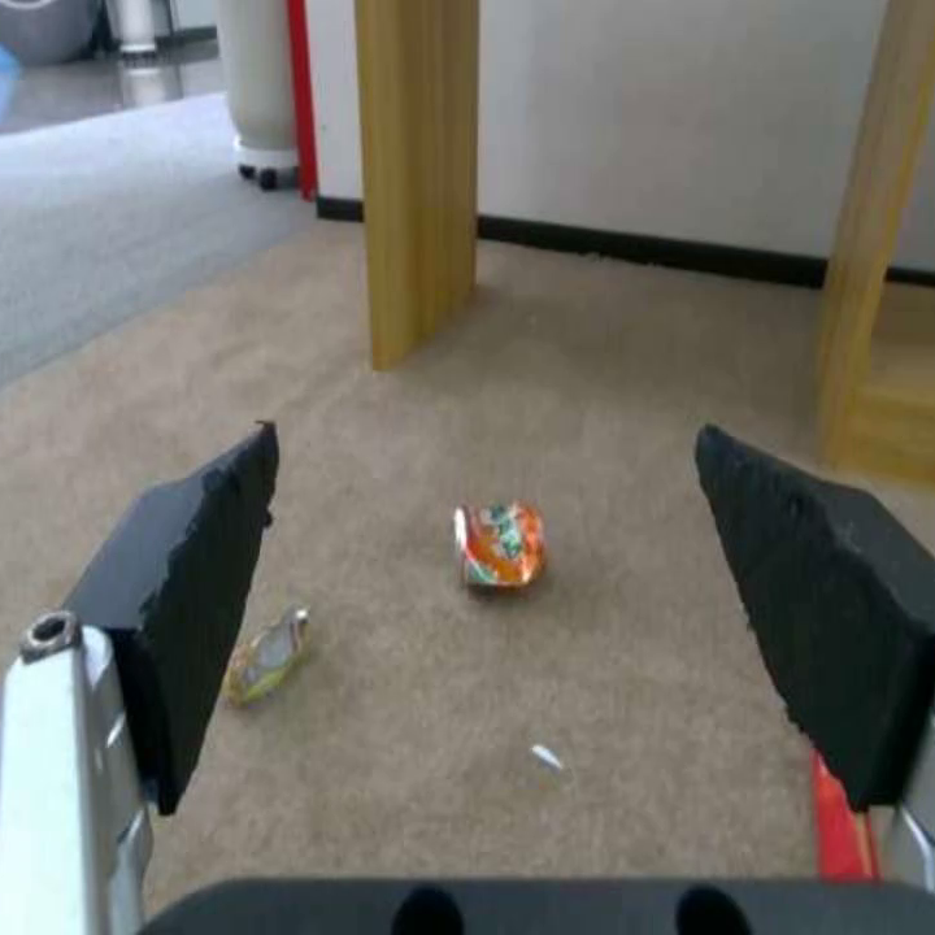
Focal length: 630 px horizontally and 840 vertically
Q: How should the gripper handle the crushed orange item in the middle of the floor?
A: Close the jaws gently around its sides, since it is already crumpled and may have sharp edges.
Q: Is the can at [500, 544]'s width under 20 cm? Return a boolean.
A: true
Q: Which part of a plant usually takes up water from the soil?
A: The roots
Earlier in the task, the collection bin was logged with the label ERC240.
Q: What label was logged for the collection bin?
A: The collection bin was logged with the label ERC240.
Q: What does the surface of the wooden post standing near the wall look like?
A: It is yellowish-brown with lengthwise streaks of lighter and darker wood.
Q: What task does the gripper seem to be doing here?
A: Picking up litter from the floor
